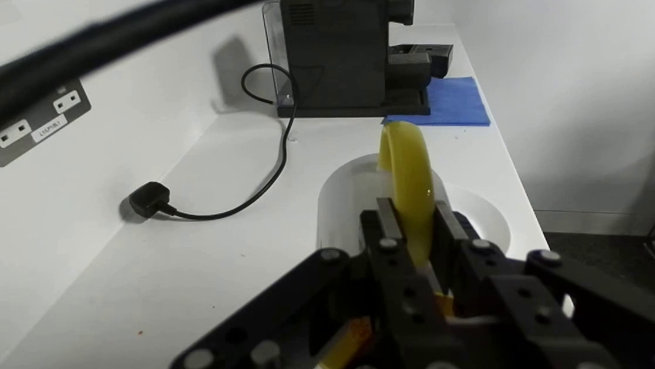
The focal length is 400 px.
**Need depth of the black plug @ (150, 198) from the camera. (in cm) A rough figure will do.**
57

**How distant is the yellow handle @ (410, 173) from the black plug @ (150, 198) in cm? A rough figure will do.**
50

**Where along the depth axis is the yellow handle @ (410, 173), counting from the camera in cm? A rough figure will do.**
16

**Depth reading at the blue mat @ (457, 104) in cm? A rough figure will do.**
82

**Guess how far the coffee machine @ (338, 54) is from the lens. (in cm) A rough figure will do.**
75

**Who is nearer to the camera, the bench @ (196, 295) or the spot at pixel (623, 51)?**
bench @ (196, 295)

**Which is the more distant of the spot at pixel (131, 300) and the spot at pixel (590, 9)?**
spot at pixel (590, 9)

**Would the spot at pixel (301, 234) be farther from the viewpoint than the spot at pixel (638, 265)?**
No

